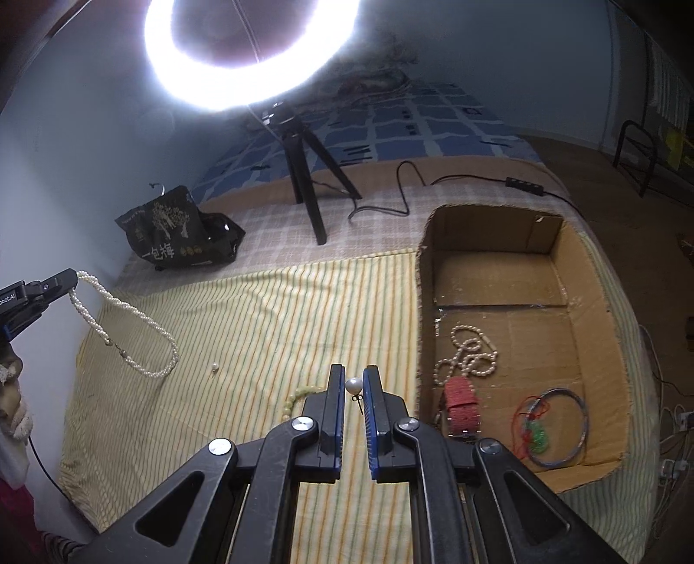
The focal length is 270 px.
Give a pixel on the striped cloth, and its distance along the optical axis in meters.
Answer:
[269,330], 0.293 meters

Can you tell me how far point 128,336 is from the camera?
34.6cm

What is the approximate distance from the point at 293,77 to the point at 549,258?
366mm

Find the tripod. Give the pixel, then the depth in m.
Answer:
(304, 174), 0.319 m

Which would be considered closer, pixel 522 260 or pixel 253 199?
pixel 522 260

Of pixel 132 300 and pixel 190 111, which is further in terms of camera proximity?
pixel 190 111

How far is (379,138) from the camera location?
0.583 metres

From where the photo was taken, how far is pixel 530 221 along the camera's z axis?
23.5cm

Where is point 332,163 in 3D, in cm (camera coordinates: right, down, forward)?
(-2.5, -20.3, 35.5)

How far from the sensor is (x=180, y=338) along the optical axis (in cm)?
32.0

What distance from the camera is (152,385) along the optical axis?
0.283m

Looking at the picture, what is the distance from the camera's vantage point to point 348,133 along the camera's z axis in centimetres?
64.6

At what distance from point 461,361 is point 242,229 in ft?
1.243

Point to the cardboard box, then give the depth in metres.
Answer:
(499,226), 0.252 metres

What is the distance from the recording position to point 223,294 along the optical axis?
1.130ft

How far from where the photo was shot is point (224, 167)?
74.0 cm

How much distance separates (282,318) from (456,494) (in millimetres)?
274

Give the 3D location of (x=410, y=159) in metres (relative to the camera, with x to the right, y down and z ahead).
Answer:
(0.117, -0.273, 0.452)

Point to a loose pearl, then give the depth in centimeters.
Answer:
(215, 368), 28.0 centimeters

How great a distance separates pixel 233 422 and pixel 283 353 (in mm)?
93

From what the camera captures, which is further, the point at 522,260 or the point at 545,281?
the point at 522,260
